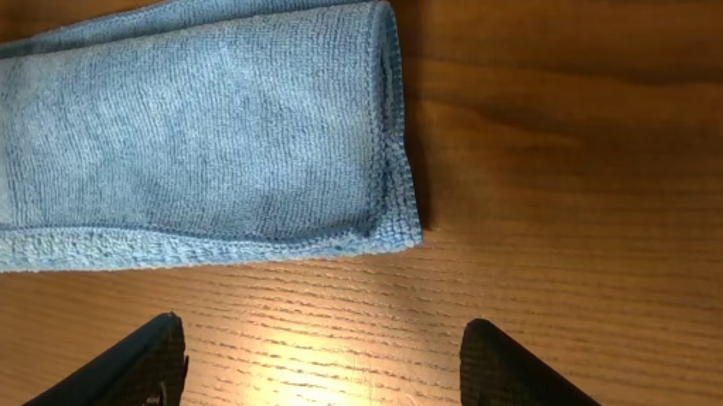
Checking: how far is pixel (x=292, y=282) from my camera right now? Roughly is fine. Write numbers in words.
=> seven inches
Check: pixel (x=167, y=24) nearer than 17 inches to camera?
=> yes
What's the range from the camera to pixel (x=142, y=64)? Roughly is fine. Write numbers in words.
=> seven inches
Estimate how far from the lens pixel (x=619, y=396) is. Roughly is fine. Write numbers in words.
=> six inches
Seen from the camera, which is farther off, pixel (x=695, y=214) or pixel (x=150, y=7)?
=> pixel (x=150, y=7)
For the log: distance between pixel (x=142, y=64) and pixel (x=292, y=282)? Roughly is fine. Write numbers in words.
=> four inches
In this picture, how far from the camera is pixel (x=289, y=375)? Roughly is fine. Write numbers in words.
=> seven inches
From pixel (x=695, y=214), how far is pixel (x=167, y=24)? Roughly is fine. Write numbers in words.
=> eight inches
